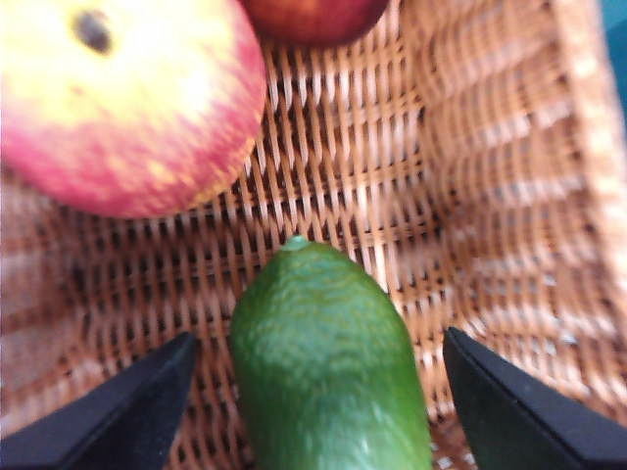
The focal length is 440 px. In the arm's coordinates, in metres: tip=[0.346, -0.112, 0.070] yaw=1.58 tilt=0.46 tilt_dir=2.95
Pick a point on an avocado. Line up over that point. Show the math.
Avocado: at (327, 377)
Where the gripper would land: (324, 342)
Gap right in the image ≈ -0.001 m
Gap up in the image ≈ -0.006 m
Image right, in the arm's axes = (cos(yaw), sin(yaw)) = (cos(1.58), sin(1.58)) = (-0.009, 1.000)
Image up, in the arm's axes = (-sin(yaw), cos(yaw)) = (-1.000, -0.009)
Move = gap right × image right + gap up × image up = -0.001 × (-0.009, 1.000) + (-0.006) × (-1.000, -0.009) = (0.006, -0.001) m
Target = tip + move = (0.346, -0.112) + (0.006, -0.001) = (0.352, -0.113) m
Distance to move = √(0.006² + (-0.001)²) = 0.006 m
Lined up to begin with (within 0.02 m)? 0.006 < 0.02, so yes
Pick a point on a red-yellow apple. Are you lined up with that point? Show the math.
Red-yellow apple: at (118, 98)
Where the gripper would land: (324, 342)
Gap right in the image ≈ -0.046 m
Gap up in the image ≈ 0.055 m
Image right, in the arm's axes = (cos(yaw), sin(yaw)) = (cos(1.58), sin(1.58)) = (-0.009, 1.000)
Image up, in the arm's axes = (-sin(yaw), cos(yaw)) = (-1.000, -0.009)
Move = gap right × image right + gap up × image up = -0.046 × (-0.009, 1.000) + 0.055 × (-1.000, -0.009) = (-0.055, -0.046) m
Target = tip + move = (0.346, -0.112) + (-0.055, -0.046) = (0.291, -0.158) m
Distance to move = √((-0.055)² + (-0.046)²) = 0.072 m
Lined up (within 0.02 m)? 0.072 ≥ 0.02, so no
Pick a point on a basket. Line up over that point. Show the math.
Basket: at (490, 196)
Where the gripper would land: (324, 342)
Gap right in the image ≈ 0.057 m
Gap up in the image ≈ 0.044 m
Image right, in the arm's axes = (cos(yaw), sin(yaw)) = (cos(1.58), sin(1.58)) = (-0.009, 1.000)
Image up, in the arm's axes = (-sin(yaw), cos(yaw)) = (-1.000, -0.009)
Move = gap right × image right + gap up × image up = 0.057 × (-0.009, 1.000) + 0.044 × (-1.000, -0.009) = (-0.045, 0.057) m
Target = tip + move = (0.346, -0.112) + (-0.045, 0.057) = (0.301, -0.055) m
Distance to move = √((-0.045)² + 0.057²) = 0.073 m
Lined up to begin with (within 0.02 m)? 0.073 ≥ 0.02, so no
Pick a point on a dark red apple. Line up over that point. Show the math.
Dark red apple: at (313, 15)
Where the gripper would land: (324, 342)
Gap right in the image ≈ -0.004 m
Gap up in the image ≈ 0.090 m
Image right, in the arm's axes = (cos(yaw), sin(yaw)) = (cos(1.58), sin(1.58)) = (-0.009, 1.000)
Image up, in the arm's axes = (-sin(yaw), cos(yaw)) = (-1.000, -0.009)
Move = gap right × image right + gap up × image up = -0.004 × (-0.009, 1.000) + 0.090 × (-1.000, -0.009) = (-0.090, -0.005) m
Target = tip + move = (0.346, -0.112) + (-0.090, -0.005) = (0.256, -0.117) m
Distance to move = √((-0.090)² + (-0.005)²) = 0.090 m
Lined up to begin with (within 0.02 m)? 0.090 ≥ 0.02, so no
